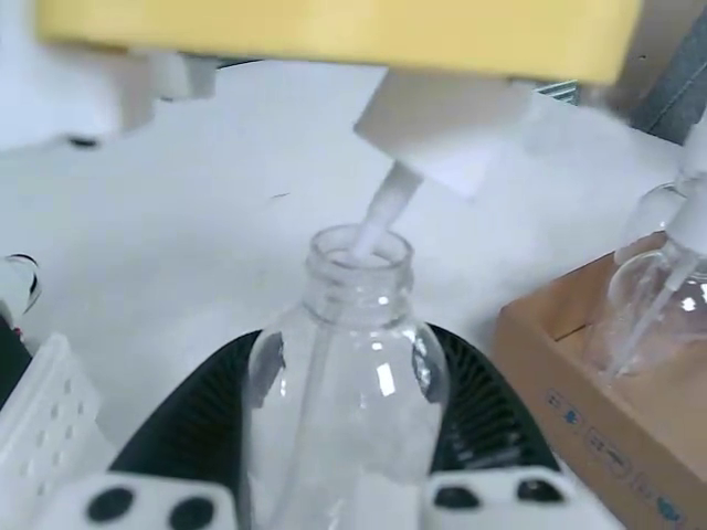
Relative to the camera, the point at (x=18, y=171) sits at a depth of 40.8 cm.
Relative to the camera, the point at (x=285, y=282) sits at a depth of 31.7 cm.
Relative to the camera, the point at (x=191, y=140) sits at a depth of 44.9 cm.
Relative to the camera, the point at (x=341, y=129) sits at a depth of 46.8 cm.
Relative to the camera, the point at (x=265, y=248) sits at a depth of 34.0 cm.
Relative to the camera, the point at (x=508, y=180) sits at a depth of 44.3 cm.
